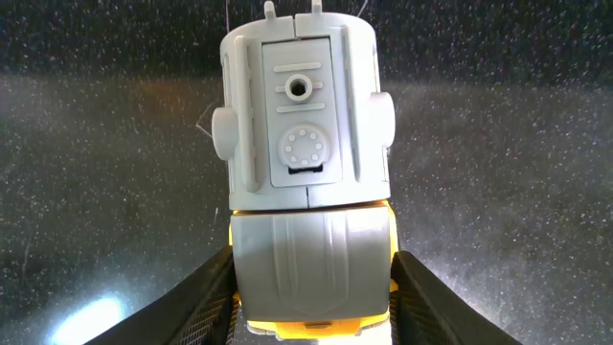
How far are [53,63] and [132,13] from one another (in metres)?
0.067

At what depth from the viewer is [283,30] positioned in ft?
0.265

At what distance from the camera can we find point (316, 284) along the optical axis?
8.0 centimetres

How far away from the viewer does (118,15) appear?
227mm

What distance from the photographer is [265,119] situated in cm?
8.1

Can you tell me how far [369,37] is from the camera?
0.084m

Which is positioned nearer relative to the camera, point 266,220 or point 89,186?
point 266,220

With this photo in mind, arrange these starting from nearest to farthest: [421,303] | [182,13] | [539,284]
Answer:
[421,303]
[539,284]
[182,13]

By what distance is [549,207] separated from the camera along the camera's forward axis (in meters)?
0.205

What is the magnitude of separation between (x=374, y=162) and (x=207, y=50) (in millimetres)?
186

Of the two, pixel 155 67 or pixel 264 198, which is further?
pixel 155 67

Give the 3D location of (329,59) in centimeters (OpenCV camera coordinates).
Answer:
(0.8, -2.9, 8.1)

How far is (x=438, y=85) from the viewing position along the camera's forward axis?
8.53 inches

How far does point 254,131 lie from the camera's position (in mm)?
81

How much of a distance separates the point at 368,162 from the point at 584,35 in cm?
25.2

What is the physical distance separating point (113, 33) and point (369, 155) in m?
0.233

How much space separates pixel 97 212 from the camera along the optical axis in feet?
0.681

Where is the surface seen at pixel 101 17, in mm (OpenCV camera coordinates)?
(-146, -115, 227)

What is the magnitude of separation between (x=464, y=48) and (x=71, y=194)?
0.292 meters

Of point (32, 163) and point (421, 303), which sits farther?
point (32, 163)

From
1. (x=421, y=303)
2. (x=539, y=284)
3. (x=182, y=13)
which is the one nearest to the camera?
(x=421, y=303)

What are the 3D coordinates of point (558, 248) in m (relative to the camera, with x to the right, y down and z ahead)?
(0.170, 0.049, 0.201)

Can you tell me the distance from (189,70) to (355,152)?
0.182 metres
